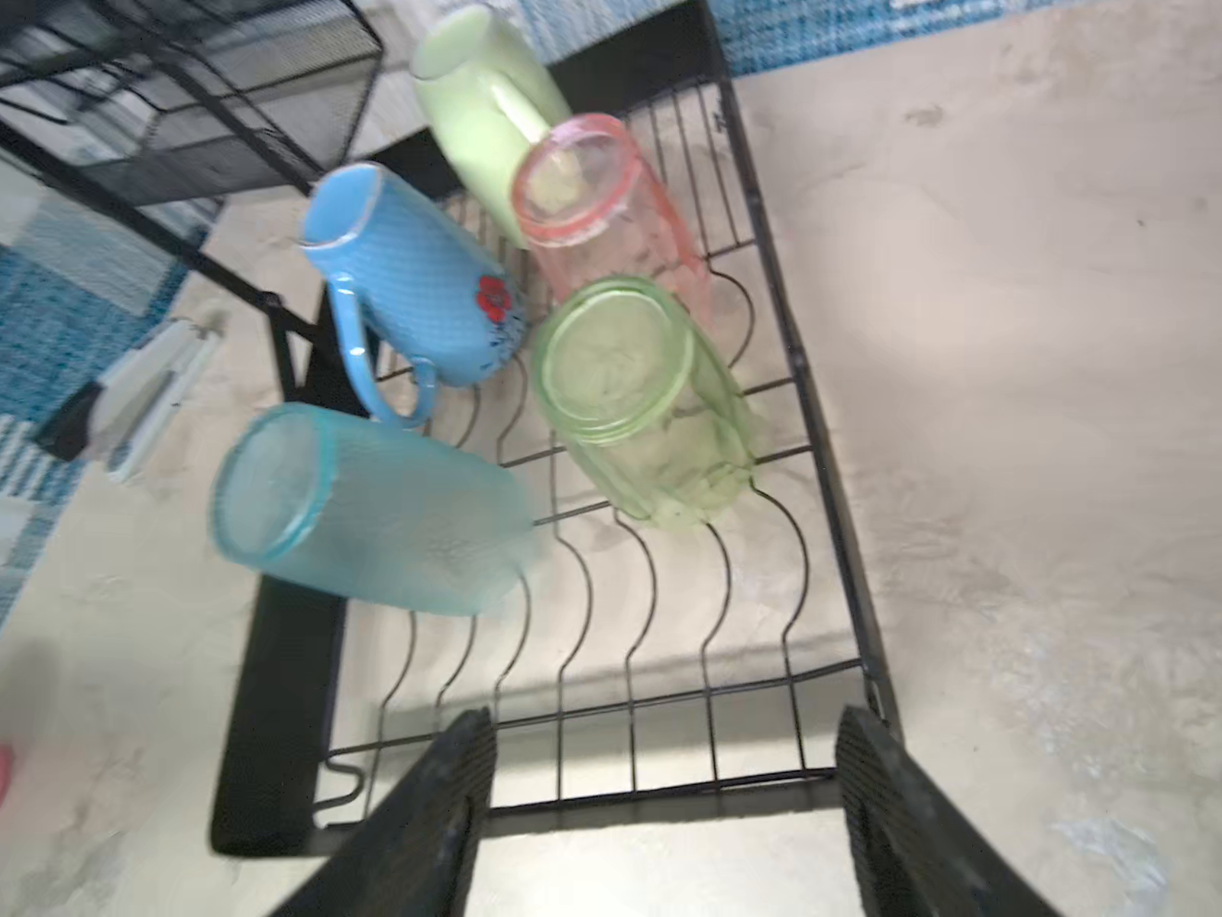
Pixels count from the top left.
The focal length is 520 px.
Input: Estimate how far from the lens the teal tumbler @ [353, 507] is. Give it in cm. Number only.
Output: 19.8
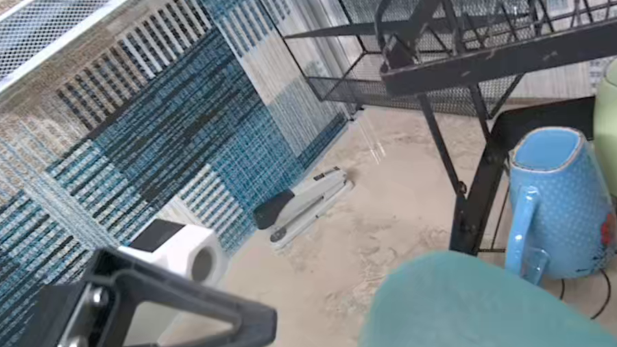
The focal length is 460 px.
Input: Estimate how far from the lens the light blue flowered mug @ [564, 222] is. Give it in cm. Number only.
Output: 36.8
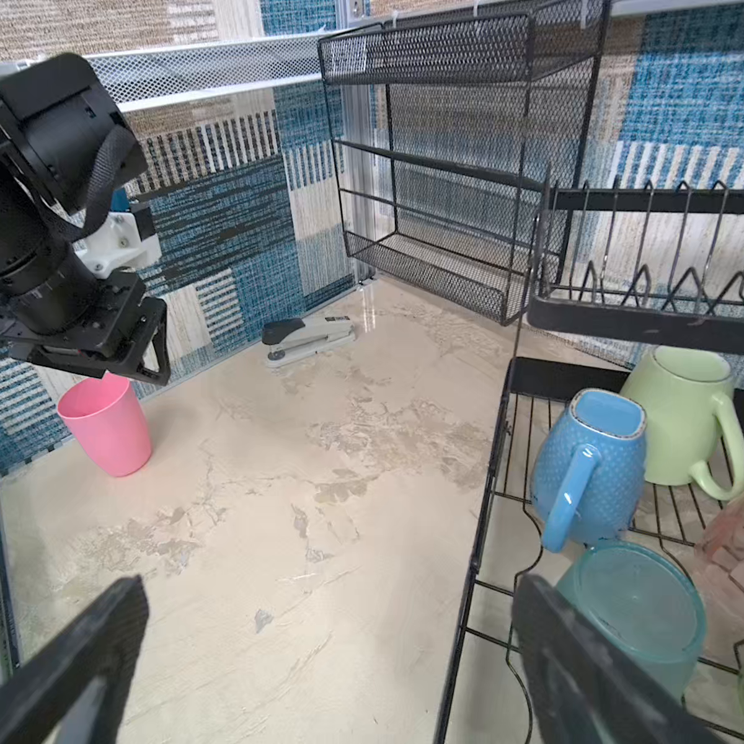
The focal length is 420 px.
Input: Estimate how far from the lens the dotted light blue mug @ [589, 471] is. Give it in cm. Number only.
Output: 31.9
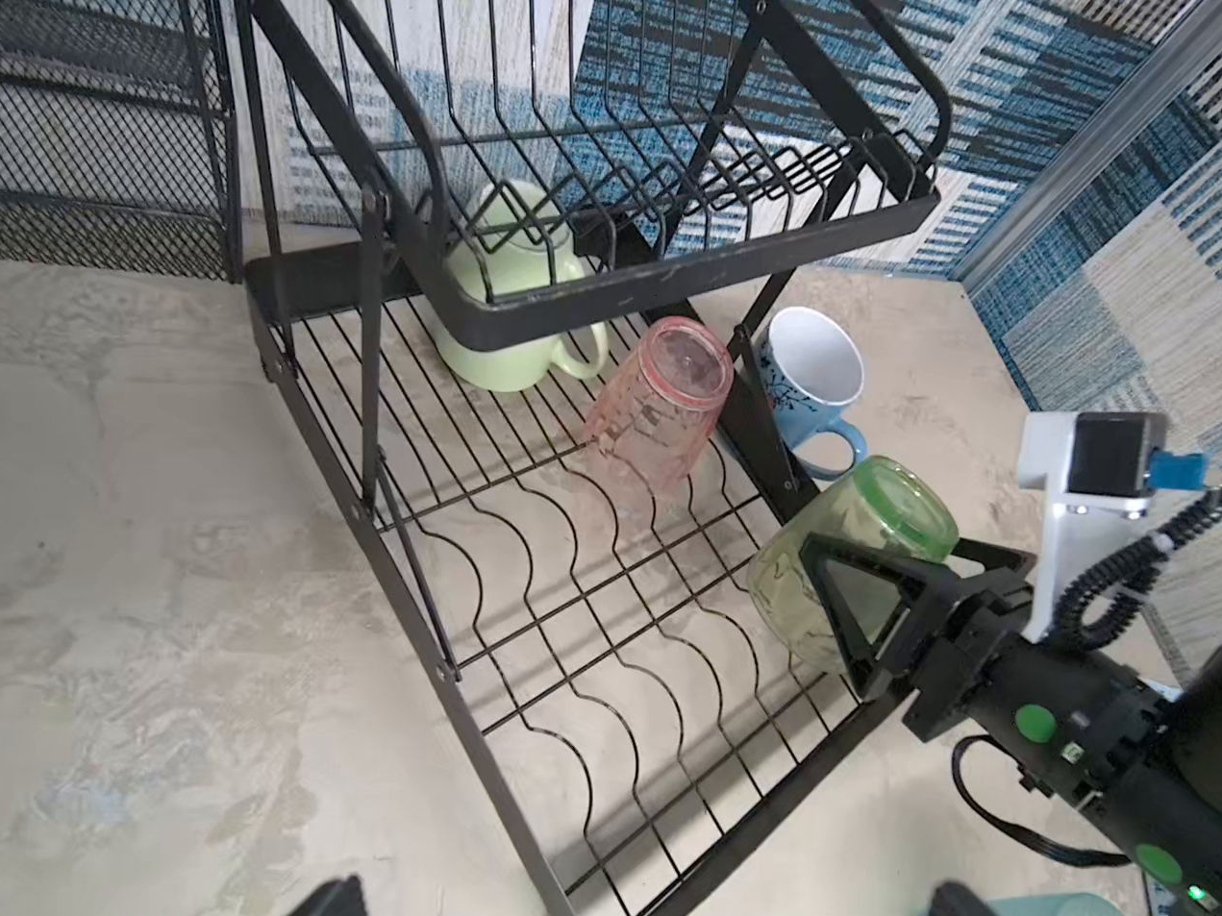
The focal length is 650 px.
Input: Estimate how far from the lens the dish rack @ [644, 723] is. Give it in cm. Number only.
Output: 41.0
